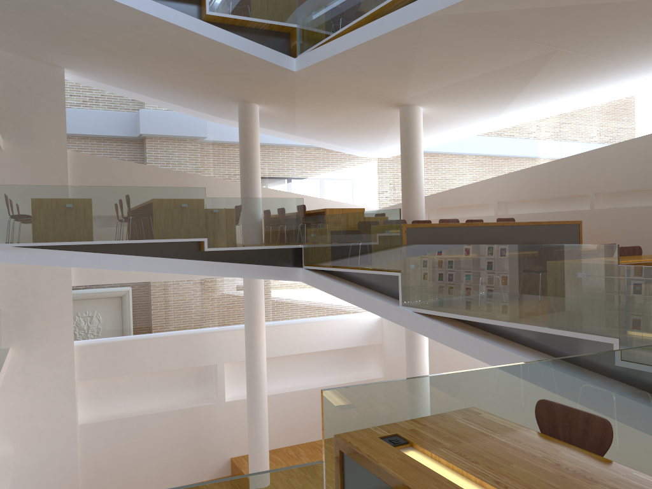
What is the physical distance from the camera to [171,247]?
858 cm

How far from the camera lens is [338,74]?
29.7 feet

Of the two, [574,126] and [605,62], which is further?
[574,126]

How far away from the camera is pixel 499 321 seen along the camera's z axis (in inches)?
223

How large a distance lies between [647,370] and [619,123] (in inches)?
265

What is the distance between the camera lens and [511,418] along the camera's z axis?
2.86 meters

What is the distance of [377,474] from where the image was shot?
2.08m

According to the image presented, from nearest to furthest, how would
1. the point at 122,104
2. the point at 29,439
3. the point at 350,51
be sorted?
the point at 350,51
the point at 29,439
the point at 122,104

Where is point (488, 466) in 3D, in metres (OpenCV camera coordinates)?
(0.58, 0.80, 2.04)

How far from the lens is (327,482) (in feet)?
8.19

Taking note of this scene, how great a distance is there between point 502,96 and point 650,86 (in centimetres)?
215

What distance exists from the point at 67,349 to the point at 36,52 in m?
5.92

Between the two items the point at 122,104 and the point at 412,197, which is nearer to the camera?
the point at 412,197

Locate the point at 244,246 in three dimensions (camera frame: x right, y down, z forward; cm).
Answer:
(-126, 2, 879)

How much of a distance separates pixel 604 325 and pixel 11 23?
10.2 metres

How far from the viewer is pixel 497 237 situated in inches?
304

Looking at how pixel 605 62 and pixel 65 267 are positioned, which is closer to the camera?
pixel 605 62

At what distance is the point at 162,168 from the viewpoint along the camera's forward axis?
41.3ft

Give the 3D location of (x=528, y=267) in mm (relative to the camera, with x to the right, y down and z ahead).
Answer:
(1920, 220, 5345)

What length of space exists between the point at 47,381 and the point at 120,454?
226 cm

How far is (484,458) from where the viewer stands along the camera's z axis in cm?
211

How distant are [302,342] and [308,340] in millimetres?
179

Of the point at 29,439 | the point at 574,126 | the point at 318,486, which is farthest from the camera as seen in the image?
the point at 29,439
